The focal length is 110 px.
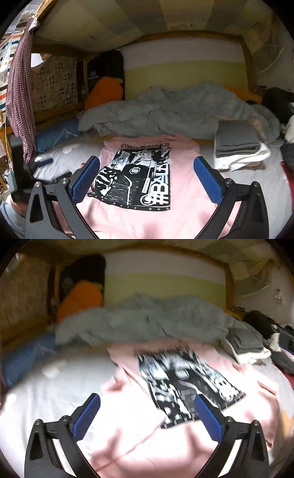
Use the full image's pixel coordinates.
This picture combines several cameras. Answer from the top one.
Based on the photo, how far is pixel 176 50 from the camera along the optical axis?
36.71 inches

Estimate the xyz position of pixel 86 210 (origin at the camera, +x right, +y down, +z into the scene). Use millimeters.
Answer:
(-150, 213, 192)

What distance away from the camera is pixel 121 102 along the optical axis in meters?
0.974

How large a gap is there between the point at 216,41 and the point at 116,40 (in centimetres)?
102.5

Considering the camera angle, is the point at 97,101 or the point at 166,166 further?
the point at 97,101

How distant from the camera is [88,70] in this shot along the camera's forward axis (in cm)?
116.5

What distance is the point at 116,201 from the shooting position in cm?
23.6

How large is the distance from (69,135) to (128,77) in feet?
2.702

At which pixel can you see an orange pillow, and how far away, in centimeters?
(105, 92), 105.5 centimeters

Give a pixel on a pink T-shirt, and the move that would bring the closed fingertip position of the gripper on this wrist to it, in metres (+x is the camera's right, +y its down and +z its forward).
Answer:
(184,184), offset (0.102, 0.126, 0.142)

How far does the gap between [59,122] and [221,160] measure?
1.261m

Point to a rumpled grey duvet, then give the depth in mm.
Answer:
(165, 114), 680 mm

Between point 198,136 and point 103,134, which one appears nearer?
point 198,136

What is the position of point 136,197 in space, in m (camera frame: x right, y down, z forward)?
(-0.026, 0.185, 0.250)

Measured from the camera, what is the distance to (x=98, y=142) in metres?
0.632

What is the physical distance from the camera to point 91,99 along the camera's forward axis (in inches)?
41.49

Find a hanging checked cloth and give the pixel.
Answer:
(20, 92)

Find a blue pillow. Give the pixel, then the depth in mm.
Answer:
(55, 134), 608 mm

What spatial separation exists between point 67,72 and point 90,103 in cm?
49.5

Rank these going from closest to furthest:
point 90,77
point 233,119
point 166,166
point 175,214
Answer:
1. point 175,214
2. point 166,166
3. point 233,119
4. point 90,77

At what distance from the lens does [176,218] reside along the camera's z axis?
0.564ft

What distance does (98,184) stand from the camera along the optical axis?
0.964 ft
